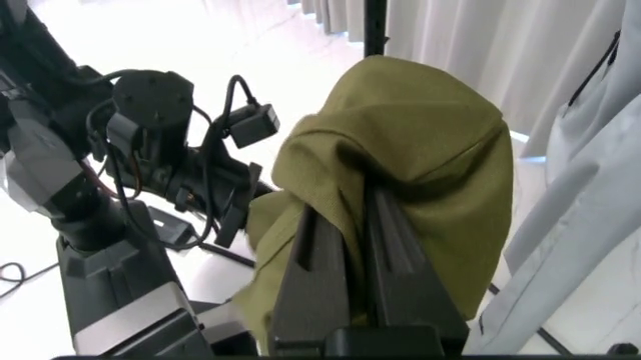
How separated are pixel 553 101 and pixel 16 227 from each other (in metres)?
1.924

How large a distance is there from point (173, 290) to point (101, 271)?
0.119 m

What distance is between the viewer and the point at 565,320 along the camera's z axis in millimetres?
808

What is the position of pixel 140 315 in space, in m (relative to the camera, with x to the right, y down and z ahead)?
(-0.238, 0.187, 0.430)

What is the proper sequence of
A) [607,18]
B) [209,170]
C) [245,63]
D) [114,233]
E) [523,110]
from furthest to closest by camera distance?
[245,63] → [523,110] → [607,18] → [114,233] → [209,170]

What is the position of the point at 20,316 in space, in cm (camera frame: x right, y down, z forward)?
(-88.8, 41.9, 94.9)

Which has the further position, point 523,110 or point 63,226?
point 523,110

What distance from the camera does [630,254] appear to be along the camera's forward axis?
90.2cm

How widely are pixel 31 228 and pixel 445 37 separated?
175.1 centimetres

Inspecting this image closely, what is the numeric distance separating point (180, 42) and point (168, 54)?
157 millimetres

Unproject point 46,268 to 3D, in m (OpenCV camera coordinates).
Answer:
(-0.906, 0.307, 1.062)

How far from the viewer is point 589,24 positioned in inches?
33.84

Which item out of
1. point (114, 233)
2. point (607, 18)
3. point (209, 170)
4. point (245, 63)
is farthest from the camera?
point (245, 63)

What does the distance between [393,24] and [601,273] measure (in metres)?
1.207

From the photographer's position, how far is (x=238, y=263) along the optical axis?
1025 mm

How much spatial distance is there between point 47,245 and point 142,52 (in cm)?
127.8

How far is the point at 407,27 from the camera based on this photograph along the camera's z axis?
1.444 metres

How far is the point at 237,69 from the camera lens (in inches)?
70.26

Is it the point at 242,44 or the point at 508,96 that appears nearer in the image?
the point at 508,96

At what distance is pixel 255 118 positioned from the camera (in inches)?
15.26

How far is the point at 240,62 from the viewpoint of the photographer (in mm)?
1832

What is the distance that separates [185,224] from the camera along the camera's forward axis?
106.2 centimetres

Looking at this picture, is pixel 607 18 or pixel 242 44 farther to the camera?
pixel 242 44
